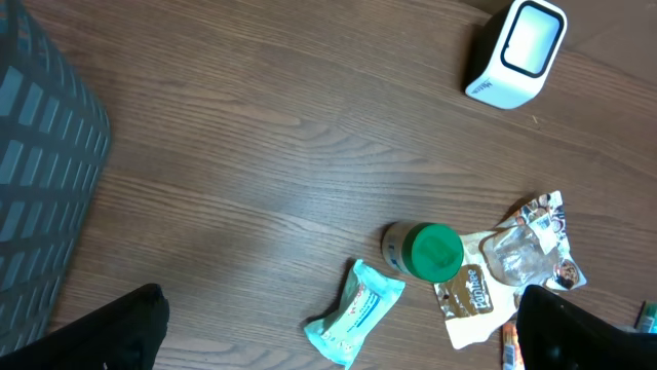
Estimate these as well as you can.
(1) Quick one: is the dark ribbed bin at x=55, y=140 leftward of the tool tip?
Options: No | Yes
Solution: Yes
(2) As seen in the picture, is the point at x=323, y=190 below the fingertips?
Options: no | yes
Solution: no
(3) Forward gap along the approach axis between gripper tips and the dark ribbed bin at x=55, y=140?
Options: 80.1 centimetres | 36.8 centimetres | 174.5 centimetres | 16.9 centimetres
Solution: 16.9 centimetres
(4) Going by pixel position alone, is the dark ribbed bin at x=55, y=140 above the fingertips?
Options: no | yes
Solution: yes
